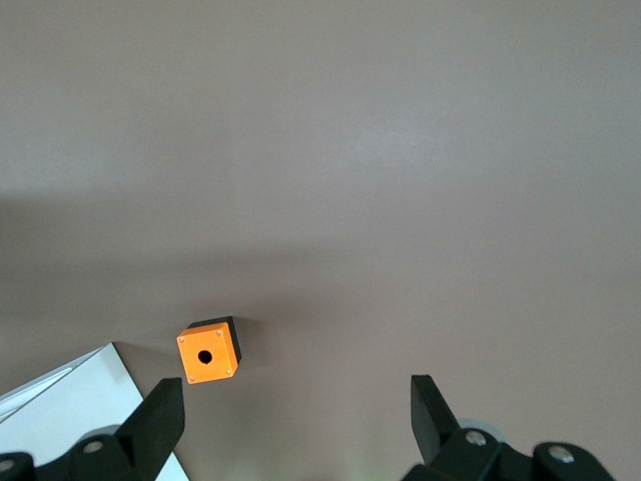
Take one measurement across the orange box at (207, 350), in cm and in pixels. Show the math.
True span: about 8.7 cm
Edges: (181, 356), (238, 344)
Span in pixels = sqrt((238 - 181)^2 + (356 - 344)^2) = 58 px
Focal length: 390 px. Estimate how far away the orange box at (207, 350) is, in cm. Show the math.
Distance = focal length * true span / span in pixels = 390 * 8.7 / 58 = 58.5 cm
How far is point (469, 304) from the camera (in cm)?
63.1
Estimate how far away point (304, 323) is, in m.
0.64
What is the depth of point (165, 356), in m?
0.65
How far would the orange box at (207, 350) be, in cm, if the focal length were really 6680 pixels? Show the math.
Distance = focal length * true span / span in pixels = 6680 * 8.7 / 58 = 1002.0 cm
